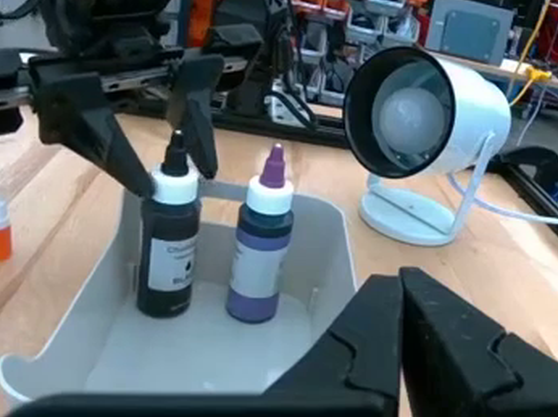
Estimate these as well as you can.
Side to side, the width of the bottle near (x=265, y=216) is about 1.2 inches.
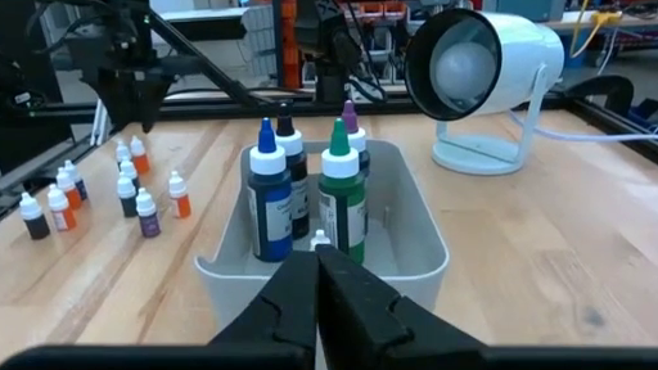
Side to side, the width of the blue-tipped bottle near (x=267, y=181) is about 1.3 inches.
